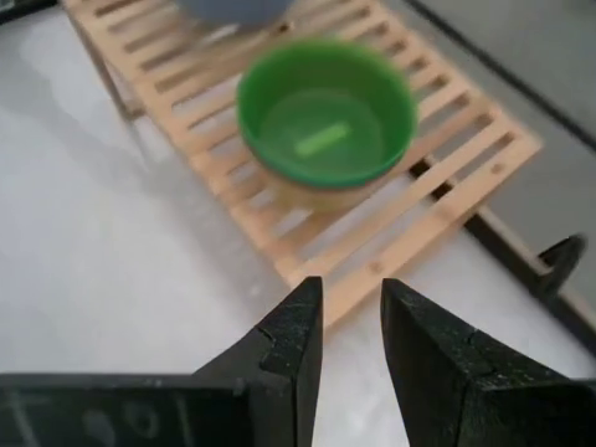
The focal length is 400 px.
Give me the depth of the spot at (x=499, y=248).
0.479 m

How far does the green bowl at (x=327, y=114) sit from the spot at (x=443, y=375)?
0.264 m

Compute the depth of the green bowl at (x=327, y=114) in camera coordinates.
0.306 m

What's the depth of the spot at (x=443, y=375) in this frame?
0.064 m

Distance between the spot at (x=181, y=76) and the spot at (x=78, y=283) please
0.262 m

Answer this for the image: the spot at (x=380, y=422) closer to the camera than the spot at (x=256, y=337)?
No

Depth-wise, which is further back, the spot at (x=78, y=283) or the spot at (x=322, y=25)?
The spot at (x=78, y=283)

